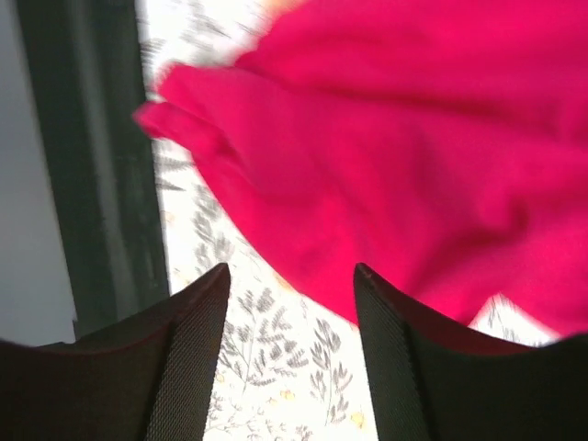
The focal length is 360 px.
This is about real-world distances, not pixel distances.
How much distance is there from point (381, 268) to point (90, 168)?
0.852ft

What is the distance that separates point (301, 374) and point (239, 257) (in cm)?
11.4

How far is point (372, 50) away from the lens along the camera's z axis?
0.209 m

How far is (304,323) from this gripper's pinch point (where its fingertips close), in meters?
0.155

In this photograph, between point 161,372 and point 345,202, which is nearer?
point 161,372

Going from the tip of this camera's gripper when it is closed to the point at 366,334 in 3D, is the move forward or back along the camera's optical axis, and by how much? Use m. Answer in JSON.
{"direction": "back", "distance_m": 0.024}

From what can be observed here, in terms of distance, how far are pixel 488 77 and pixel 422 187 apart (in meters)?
0.070

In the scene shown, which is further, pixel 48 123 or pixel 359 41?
pixel 48 123

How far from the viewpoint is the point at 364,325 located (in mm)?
129

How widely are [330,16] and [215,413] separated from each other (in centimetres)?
35.7

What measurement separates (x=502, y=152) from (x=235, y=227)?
18.8cm

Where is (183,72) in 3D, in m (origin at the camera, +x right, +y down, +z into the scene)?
(-0.079, -0.108, 0.254)

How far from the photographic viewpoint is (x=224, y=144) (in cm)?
25.6

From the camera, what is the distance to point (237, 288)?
30.2 centimetres

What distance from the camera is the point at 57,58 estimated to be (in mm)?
290

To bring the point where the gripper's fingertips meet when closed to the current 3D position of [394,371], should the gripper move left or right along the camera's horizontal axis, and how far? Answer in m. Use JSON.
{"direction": "right", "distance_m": 0.027}

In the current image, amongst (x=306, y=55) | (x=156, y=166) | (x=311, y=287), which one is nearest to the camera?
(x=306, y=55)

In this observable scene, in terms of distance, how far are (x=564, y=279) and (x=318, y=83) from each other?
0.190 m

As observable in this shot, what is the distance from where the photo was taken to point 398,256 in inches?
9.16

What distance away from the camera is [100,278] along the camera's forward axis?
1.149ft

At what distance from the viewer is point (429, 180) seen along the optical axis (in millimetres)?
217

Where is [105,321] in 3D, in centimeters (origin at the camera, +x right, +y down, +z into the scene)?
(-19.4, 9.9, 36.7)

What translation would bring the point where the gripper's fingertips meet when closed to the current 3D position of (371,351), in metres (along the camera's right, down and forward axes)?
(0.026, 0.022, -0.034)

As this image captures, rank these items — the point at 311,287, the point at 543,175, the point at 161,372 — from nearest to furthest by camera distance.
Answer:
the point at 161,372 → the point at 543,175 → the point at 311,287

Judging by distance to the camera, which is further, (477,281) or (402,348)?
(477,281)

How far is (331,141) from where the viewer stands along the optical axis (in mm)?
226

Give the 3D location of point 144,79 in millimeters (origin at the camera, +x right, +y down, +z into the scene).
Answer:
(-113, -110, 271)
